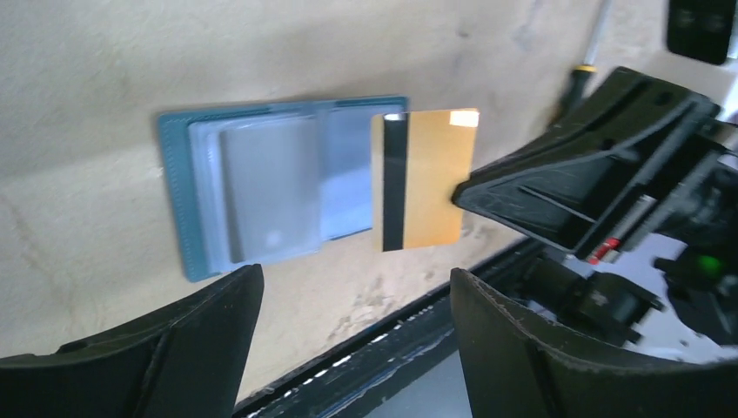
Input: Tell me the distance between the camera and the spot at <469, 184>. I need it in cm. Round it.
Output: 20
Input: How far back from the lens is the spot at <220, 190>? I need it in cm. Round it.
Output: 21
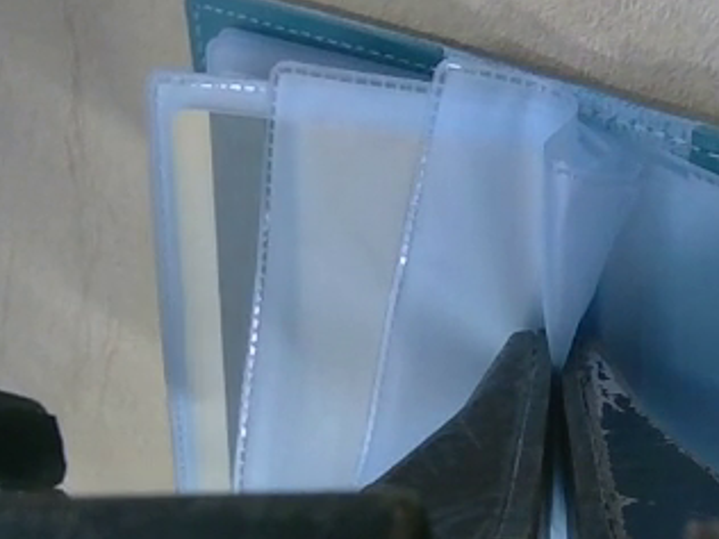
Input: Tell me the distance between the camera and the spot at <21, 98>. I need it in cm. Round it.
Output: 25
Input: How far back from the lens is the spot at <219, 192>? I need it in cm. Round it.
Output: 17
